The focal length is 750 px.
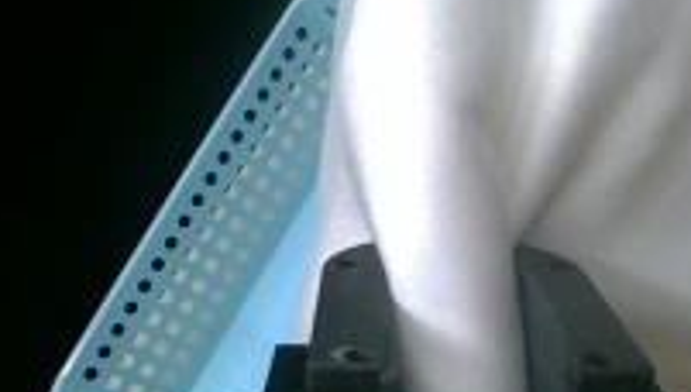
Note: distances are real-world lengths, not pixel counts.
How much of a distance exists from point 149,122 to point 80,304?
257mm

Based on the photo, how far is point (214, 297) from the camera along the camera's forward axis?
47.2cm

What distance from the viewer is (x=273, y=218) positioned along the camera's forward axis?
483 mm

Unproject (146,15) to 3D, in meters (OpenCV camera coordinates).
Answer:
(-0.244, -0.220, 0.942)

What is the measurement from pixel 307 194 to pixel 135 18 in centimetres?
54.6

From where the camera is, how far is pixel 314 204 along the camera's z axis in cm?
49.0

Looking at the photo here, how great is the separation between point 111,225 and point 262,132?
1.871 ft

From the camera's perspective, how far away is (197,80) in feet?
3.208

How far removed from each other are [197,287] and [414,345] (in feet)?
1.305

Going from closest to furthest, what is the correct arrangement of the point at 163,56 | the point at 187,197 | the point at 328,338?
the point at 328,338, the point at 187,197, the point at 163,56

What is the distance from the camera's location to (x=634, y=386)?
0.225ft

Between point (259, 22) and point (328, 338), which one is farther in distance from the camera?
point (259, 22)

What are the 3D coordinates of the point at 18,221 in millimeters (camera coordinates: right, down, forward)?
(-402, 33, 932)

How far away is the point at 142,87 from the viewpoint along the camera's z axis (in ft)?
3.130

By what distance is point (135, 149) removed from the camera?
0.968m

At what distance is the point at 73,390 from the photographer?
0.436 m

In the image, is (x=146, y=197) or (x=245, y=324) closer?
(x=245, y=324)

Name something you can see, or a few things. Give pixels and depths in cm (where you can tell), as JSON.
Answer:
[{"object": "cloth", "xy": [603, 146]}, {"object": "empty blue perforated basket", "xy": [211, 263], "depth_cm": 46.8}]
